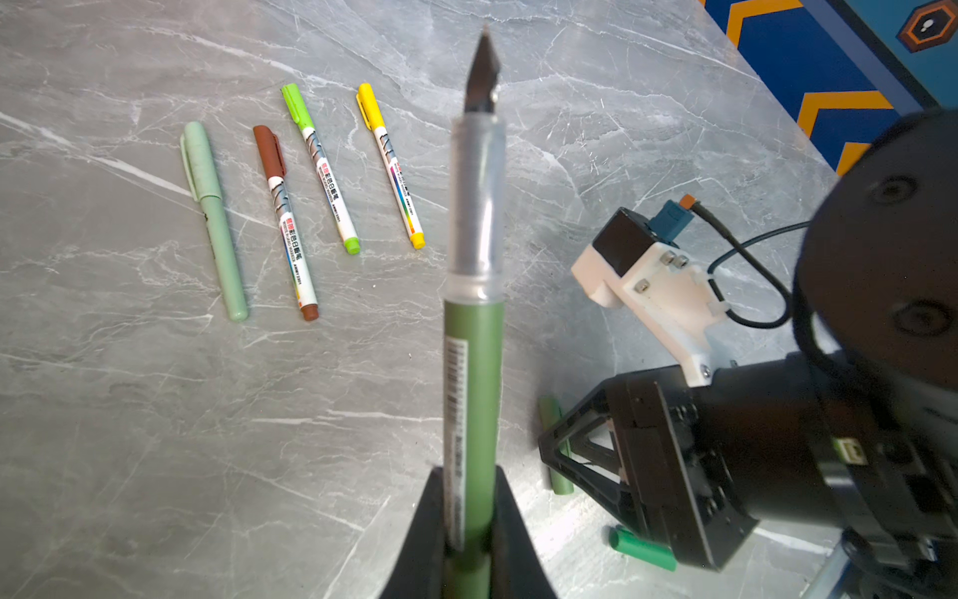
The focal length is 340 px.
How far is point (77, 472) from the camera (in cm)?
16.8
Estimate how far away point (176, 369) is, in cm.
19.2
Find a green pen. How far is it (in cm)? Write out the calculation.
Position in the image: (194, 142)
Opposite edges: (188, 123), (238, 321)
Size in the image = √((238 − 188)² + (321 − 123)²) = 204 px
Real size ≈ 13.6 cm
Distance from the camera = focal length × real size / size in the image = 340 × 13.6 / 204 = 22.7 cm
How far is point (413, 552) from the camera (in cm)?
5.9
